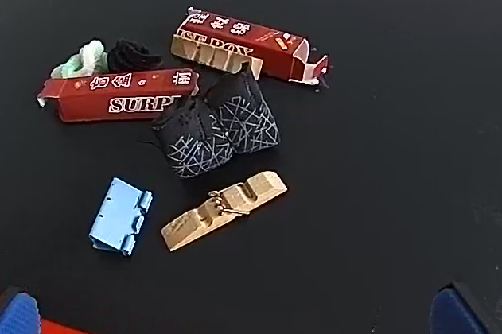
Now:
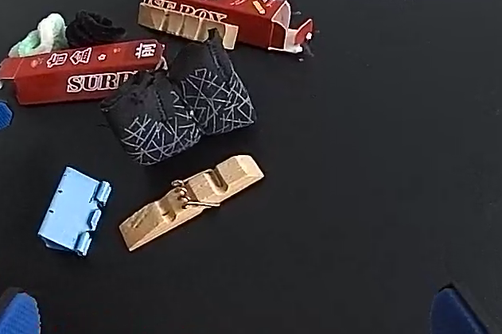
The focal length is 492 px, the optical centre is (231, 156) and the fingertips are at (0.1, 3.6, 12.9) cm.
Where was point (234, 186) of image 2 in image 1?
[262, 197]
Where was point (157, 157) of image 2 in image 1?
[196, 170]
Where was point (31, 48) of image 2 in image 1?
[73, 71]
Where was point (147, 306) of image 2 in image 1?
[186, 298]
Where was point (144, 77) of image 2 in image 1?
[186, 102]
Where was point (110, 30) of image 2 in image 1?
[148, 58]
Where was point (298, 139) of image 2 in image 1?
[317, 159]
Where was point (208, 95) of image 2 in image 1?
[241, 119]
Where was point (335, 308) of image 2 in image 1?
[348, 299]
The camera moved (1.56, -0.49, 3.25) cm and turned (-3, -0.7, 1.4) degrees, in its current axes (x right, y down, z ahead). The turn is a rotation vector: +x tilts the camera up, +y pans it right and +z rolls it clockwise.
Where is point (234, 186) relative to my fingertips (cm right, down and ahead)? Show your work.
Same point in image 1: (262, 197)
Lens distortion: small
Corrected for the turn = (262, 197) rotated by (3, 0.7, -1.4) degrees = (269, 170)
Shift in x = 269 - 234 = 35 px
Pixels from centre = 269 - 231 = 38 px
Depth = (focal length * move right - pixels from centre * move ahead) / shift = (492 * 1.56 - 38 * 3.25) / 35 = (767.52 - 123.5) / 35 = 644.02 / 35 = 18.4 cm
Right of the camera = (x - centre x) * depth / focal length = (234 - 231) * 18.4 / 492 = 0.1 cm
Down from the camera = (y - centre y) * depth / focal length = (186 - 156) * 18.4 / 492 = 1.1 cm
From the fingertips = (right, down, depth) - fingertips = (0.1, 1.1, 18.4) - (0.1, 3.6, 12.9) = (0.0, -2.5, 5.5) cm
Between the fingers? no
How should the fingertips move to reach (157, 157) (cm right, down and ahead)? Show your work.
Same point in image 1: (196, 170)
Lens distortion: small
Corrected for the turn = (196, 170) rotated by (3, 0.7, -1.4) degrees = (202, 145)
Shift in x = 202 - 157 = 45 px
Pixels from centre = 202 - 231 = -29 px
Depth = (focal length * move right - pixels from centre * move ahead) / shift = (492 * 1.56 - (-29) * 3.25) / 45 = (767.52 - (-94.25)) / 45 = 861.77 / 45 = 19.2 cm
Right of the camera = (x - centre x) * depth / focal length = (157 - 231) * 19.2 / 492 = -2.9 cm
Down from the camera = (y - centre y) * depth / focal length = (157 - 156) * 19.2 / 492 = 0.0 cm
From the fingertips = (right, down, depth) - fingertips = (-2.9, 0.0, 19.2) - (0.1, 3.6, 12.9) = (-3.0, -3.6, 6.3) cm
Between the fingers? no
